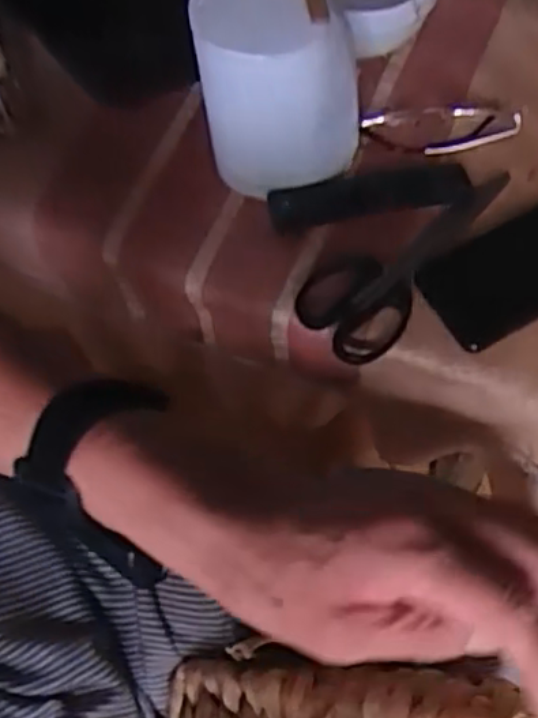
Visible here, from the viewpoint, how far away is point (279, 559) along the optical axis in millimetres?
291

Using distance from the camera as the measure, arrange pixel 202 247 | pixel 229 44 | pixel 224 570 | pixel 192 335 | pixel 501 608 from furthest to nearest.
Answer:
1. pixel 192 335
2. pixel 202 247
3. pixel 229 44
4. pixel 224 570
5. pixel 501 608

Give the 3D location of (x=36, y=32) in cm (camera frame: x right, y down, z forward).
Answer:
(-16.3, -22.7, 64.4)

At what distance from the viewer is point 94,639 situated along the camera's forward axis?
0.420 metres

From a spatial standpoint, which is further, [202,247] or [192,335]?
[192,335]

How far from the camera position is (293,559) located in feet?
0.945

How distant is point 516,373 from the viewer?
0.548 m

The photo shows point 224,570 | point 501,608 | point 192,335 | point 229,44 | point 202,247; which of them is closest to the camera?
point 501,608

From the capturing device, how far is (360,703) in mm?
349

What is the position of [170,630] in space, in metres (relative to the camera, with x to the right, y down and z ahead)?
(-0.056, 0.155, 0.446)

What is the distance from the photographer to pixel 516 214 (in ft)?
1.994

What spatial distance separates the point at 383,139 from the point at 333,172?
5.4cm

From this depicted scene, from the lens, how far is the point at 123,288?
0.651 m

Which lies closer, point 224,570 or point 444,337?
point 224,570

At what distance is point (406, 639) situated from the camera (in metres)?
0.285

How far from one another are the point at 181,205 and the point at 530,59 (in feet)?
1.002

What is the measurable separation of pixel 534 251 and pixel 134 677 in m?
0.404

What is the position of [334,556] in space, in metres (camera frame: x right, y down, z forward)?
(0.023, 0.071, 0.278)

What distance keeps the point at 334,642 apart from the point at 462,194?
410 millimetres

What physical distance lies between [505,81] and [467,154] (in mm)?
73

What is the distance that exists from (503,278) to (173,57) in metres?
0.288

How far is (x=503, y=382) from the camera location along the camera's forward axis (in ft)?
1.801
